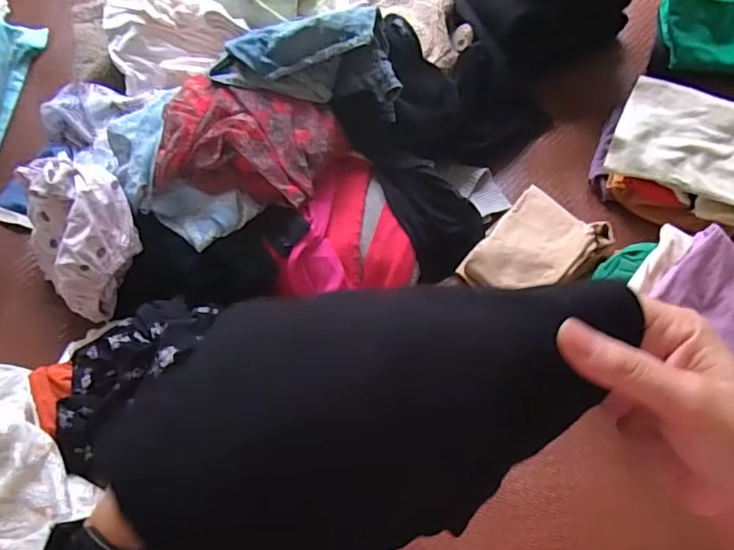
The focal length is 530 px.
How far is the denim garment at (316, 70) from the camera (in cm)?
78.8
